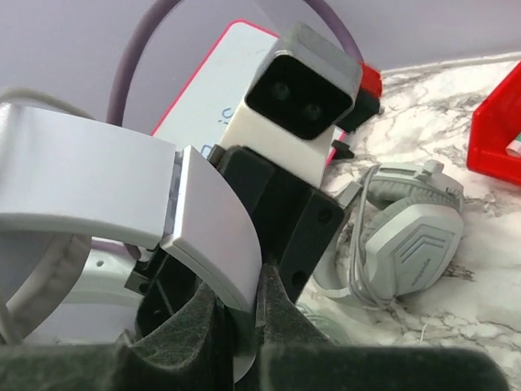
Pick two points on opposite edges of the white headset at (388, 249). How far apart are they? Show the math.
Actual span ≈ 16.2 cm
Edges: (370, 305), (417, 165)
Apparent span = √((417 − 370)² + (305 − 165)²) = 148 px
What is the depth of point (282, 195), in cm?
19.1
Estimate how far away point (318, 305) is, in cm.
54.3
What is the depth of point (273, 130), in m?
0.20
